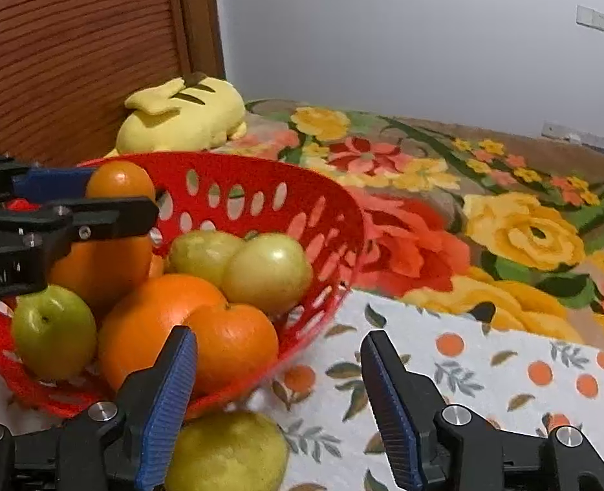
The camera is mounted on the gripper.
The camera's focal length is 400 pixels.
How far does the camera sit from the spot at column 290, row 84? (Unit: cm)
211.9 cm
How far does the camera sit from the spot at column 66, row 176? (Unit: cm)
17.4 cm
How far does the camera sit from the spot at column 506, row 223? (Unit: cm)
82.4 cm
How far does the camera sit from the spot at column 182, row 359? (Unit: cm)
10.3 cm
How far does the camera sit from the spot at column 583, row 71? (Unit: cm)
140.6 cm
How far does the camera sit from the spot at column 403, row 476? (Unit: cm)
7.6 cm
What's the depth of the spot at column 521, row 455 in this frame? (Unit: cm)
7.0 cm
